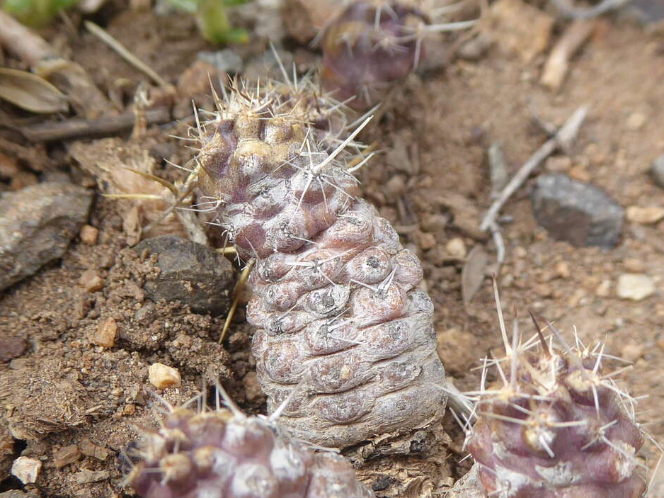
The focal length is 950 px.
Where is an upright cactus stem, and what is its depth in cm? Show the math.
Pixel: (321, 278)
Endpoints: (240, 93), (388, 435)
Apparent size = sqrt((388 - 240)**2 + (435 - 93)**2) = 373 px
Physical size ~ 3.5 cm
Depth = focal length * physical size / apparent size = 950 * 3.5 / 373 = 8.9 cm
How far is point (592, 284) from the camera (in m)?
0.113
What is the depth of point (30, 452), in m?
0.094
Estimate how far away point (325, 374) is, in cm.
8.7
